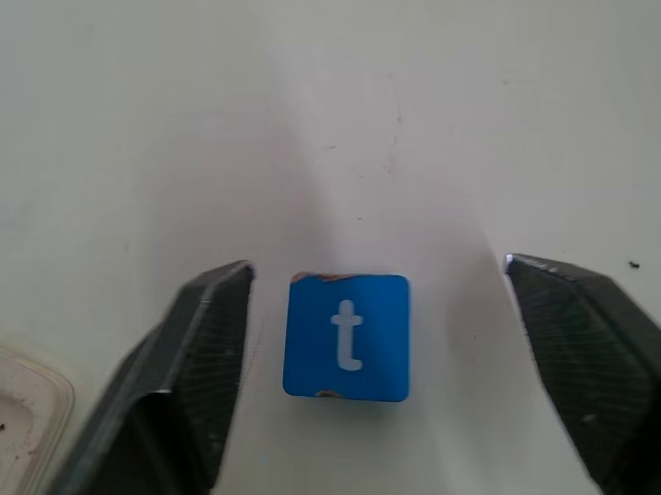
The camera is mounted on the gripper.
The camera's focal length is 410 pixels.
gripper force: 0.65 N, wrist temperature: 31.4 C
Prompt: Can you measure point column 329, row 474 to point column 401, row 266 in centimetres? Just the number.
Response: 5.6

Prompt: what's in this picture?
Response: a small blue square tile with a letter on it sits on a whitish surface between two dark gripper fingers, with the corner of a pale object at the lower left.

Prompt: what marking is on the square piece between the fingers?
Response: a white lowercase letter t

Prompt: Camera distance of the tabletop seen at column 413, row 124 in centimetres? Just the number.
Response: 12.7

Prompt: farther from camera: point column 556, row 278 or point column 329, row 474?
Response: point column 329, row 474

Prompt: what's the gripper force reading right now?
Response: the gripper force is reading 0.65 N.

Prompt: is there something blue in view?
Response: yes, there's a blue square piece between the gripper fingers.

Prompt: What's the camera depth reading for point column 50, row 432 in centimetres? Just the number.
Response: 11.2

